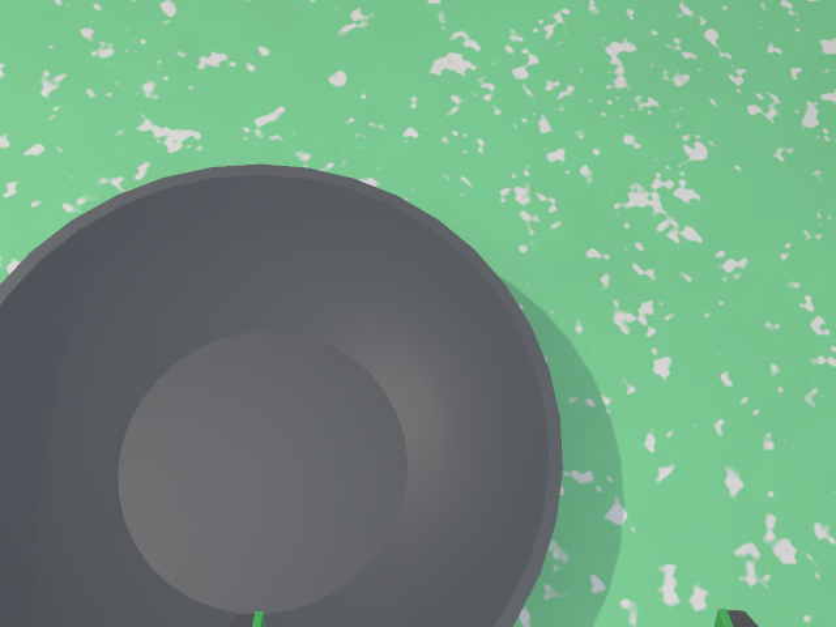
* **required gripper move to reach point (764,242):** 92 millimetres right / 2 millimetres up / 140 millimetres forward
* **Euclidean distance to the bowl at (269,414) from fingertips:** 95 millimetres
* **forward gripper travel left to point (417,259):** 96 millimetres
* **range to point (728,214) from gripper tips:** 168 millimetres
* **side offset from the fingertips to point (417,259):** 11 millimetres left
